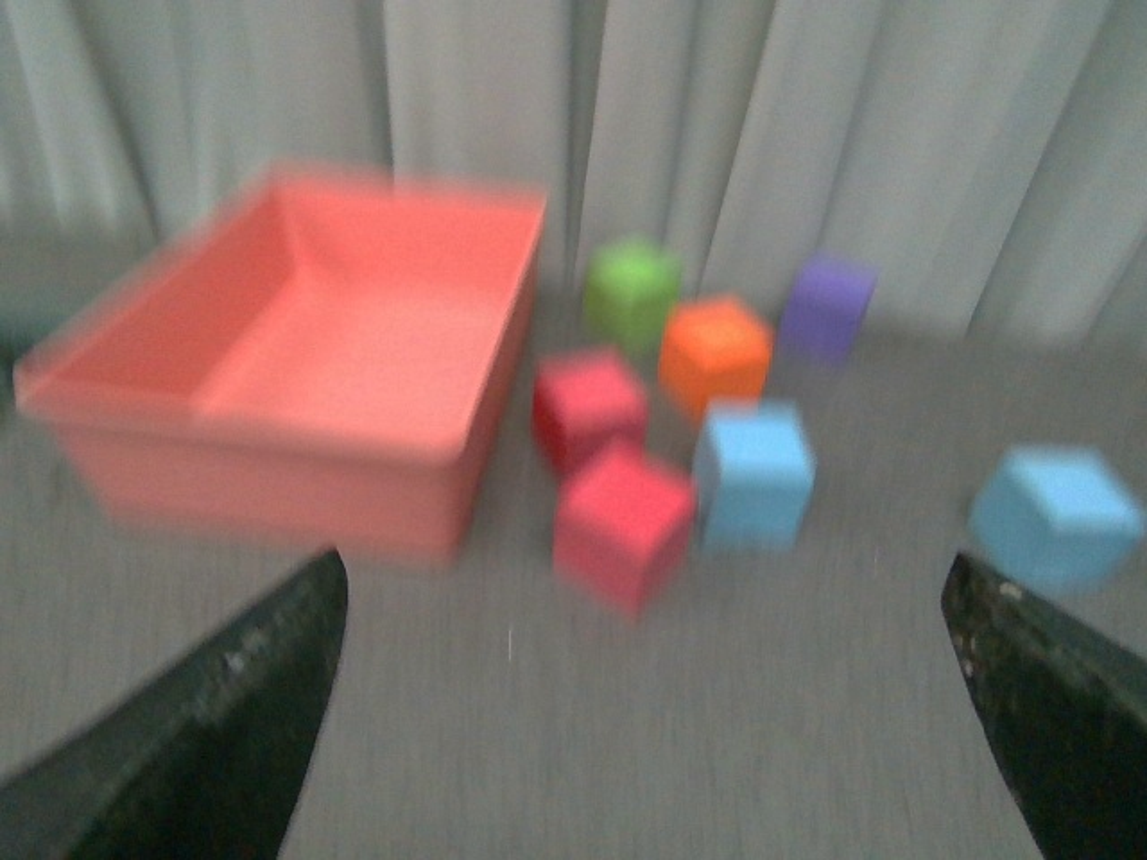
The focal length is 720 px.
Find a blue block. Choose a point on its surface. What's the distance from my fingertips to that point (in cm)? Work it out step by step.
Where the fingertips would meet: pixel (644, 570), depth ~ 10.2 cm
Blue block: pixel (1058, 520), depth ~ 40.6 cm
Ahead = object depth - fingertip depth = 40.6 - 10.2 = 30.4 cm
Right of the fingertips ~ 26.8 cm
Down from the fingertips ~ 2.7 cm
Straight-line distance = sqrt(ahead**2 + right**2 + down**2) = sqrt(30.4**2 + 26.8**2 + 2.7**2) = 40.6 cm
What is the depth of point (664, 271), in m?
0.605
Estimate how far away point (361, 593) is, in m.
0.404
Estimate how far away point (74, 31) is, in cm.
63.3
